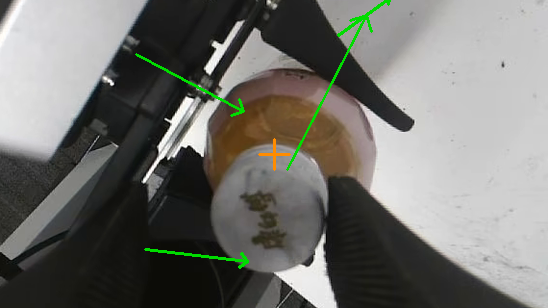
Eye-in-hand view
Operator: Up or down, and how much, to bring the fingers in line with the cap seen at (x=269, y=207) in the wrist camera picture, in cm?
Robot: Up 0.2 cm
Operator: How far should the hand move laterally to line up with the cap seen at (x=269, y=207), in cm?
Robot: Right 0.8 cm
